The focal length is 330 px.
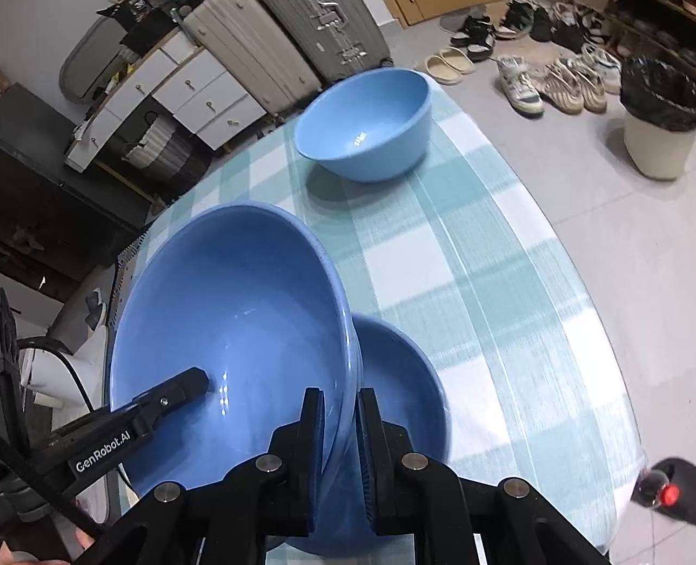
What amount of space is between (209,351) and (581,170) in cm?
101.5

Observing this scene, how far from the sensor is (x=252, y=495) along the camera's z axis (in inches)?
2.36

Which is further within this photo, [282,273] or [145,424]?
[282,273]

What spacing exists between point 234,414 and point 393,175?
308mm

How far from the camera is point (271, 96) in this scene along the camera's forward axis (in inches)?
54.35

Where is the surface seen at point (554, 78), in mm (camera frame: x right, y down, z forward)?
(703, -722, 811)

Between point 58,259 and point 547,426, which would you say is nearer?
point 547,426

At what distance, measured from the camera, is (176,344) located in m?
0.206

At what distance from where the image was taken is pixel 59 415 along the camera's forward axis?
79.3cm

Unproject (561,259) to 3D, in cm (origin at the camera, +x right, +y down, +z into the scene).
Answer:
(20.5, -2.7, 27.0)

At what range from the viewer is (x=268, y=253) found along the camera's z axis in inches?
7.48

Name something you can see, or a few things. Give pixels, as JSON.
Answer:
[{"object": "smaller blue bowl", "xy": [397, 376]}]

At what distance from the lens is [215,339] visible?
0.218 metres

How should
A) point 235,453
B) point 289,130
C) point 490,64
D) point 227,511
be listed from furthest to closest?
point 490,64 > point 289,130 > point 235,453 > point 227,511

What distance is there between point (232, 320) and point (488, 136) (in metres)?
1.032

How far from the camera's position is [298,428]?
9.1 cm

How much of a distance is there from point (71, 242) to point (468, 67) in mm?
2503

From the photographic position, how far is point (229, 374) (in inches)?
8.44
